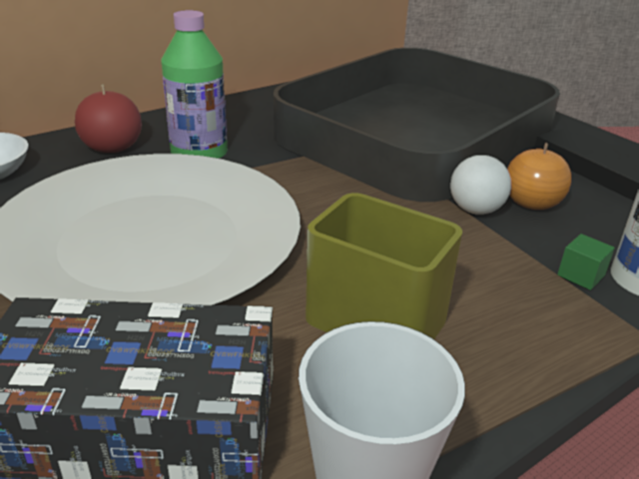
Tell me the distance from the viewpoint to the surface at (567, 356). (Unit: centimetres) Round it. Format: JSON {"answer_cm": 46}
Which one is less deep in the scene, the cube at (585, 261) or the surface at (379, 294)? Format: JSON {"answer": "surface at (379, 294)"}
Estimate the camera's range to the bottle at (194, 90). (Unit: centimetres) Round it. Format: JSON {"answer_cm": 66}
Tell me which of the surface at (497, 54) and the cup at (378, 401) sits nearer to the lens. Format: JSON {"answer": "cup at (378, 401)"}
